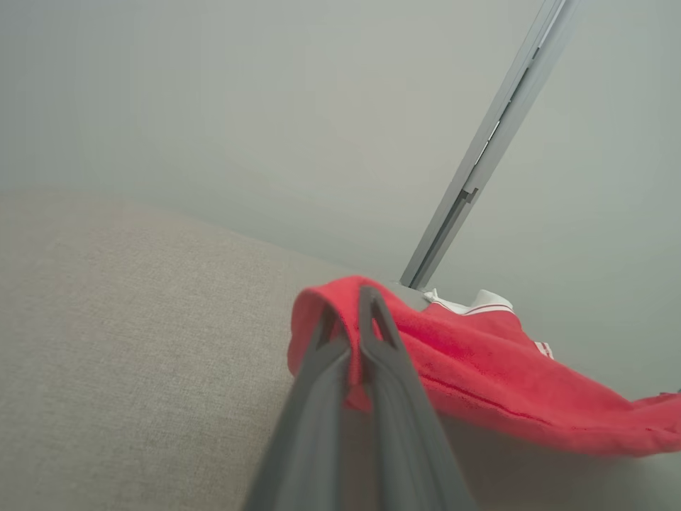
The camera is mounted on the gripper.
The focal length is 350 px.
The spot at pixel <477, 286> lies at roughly thirty-two inches from the camera.
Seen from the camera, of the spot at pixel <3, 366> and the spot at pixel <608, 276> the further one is the spot at pixel <608, 276>.
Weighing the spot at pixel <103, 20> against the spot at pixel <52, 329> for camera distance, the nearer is the spot at pixel <52, 329>.
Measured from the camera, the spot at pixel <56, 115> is twenty-five inches away.
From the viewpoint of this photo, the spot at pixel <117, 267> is twelve inches away.
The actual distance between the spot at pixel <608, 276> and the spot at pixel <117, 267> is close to thirty-eight inches.
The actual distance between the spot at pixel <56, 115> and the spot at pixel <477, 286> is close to thirty-six inches.
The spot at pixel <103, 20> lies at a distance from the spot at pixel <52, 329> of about twenty-two inches.
